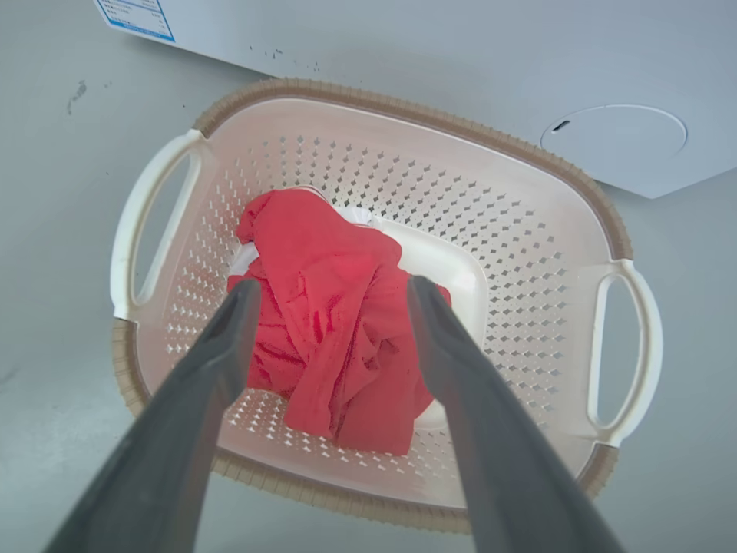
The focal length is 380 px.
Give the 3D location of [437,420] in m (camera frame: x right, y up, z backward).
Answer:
(0.060, -0.127, -0.340)

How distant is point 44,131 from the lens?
35.3 cm

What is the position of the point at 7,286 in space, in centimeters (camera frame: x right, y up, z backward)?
(-34.3, -1.0, -32.8)

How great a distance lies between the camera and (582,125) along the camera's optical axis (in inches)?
13.34

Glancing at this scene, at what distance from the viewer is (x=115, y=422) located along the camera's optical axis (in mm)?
327

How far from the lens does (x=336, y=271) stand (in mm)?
267

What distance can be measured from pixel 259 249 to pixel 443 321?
23.4 centimetres

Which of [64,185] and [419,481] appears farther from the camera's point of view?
[64,185]

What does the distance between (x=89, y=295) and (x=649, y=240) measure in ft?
1.984

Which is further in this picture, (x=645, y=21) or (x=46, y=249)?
(x=46, y=249)

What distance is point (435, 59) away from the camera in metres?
0.307

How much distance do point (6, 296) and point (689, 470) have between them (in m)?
0.709

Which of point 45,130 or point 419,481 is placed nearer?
point 419,481

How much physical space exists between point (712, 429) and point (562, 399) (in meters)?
0.294

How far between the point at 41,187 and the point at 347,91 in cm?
32.9

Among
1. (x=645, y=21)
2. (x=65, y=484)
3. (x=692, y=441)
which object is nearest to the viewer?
(x=645, y=21)

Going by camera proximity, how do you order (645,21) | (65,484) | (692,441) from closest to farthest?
(645,21) → (65,484) → (692,441)

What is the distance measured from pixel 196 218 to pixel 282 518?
276mm

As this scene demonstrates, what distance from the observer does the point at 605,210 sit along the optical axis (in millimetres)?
261

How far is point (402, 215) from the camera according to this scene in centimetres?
36.2

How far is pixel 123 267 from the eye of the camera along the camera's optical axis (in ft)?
0.585

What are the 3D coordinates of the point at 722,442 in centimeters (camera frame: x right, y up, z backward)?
(38.4, -18.0, -42.0)

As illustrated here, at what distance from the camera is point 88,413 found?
1.063ft
